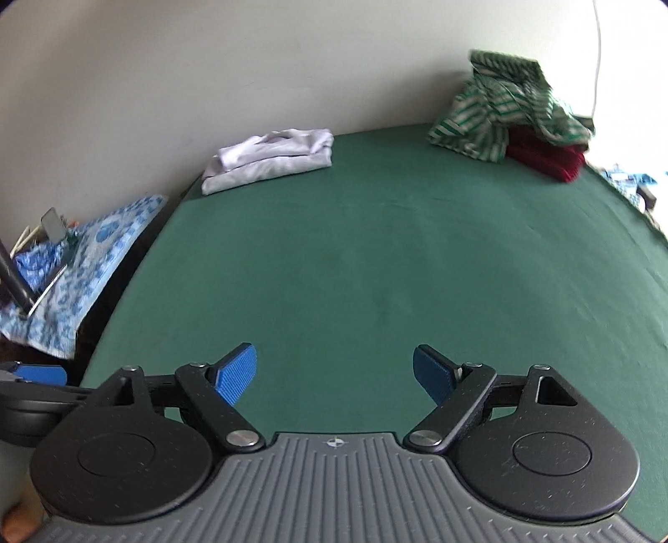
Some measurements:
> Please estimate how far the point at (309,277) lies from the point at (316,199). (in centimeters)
16.8 centimeters
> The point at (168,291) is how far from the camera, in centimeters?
34.9 centimeters
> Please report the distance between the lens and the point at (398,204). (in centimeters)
39.8 centimeters
